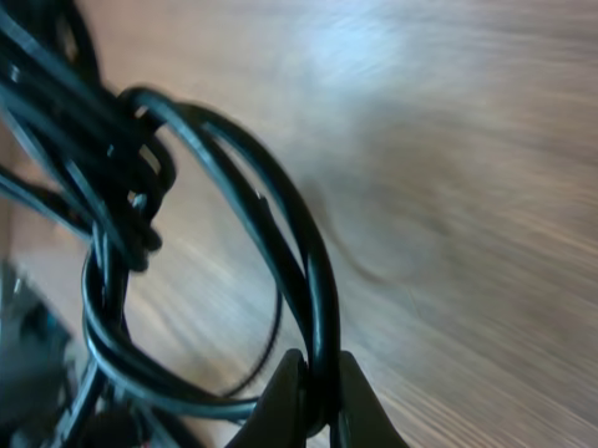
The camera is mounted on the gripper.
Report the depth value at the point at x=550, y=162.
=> 222 mm.
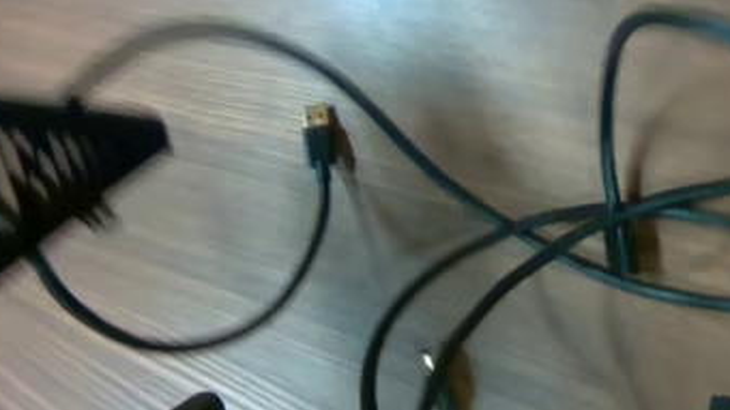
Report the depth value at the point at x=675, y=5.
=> 259 mm.
